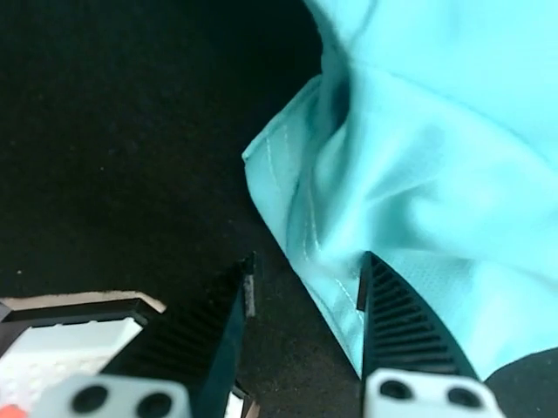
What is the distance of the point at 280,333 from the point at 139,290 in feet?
0.197

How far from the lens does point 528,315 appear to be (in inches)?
5.81

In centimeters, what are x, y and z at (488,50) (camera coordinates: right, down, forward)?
(5.6, -4.0, 10.4)

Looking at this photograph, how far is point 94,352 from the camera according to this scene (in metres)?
0.152

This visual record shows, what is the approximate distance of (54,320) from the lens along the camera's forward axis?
167 millimetres

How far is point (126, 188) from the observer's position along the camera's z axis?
0.453 ft

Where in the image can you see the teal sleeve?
(340, 210)

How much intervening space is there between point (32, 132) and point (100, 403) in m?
0.096

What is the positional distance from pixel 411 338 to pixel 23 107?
0.132m

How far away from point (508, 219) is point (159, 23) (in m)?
0.121

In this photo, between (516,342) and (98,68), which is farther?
(516,342)

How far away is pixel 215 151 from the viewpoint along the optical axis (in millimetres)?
129

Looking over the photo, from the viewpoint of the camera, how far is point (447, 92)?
0.110m

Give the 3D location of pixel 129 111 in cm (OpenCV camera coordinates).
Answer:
(-4.6, -2.9, 12.5)

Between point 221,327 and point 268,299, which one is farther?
point 268,299

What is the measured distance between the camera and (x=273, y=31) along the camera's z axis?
0.366ft

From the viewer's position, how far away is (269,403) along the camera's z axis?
0.602ft
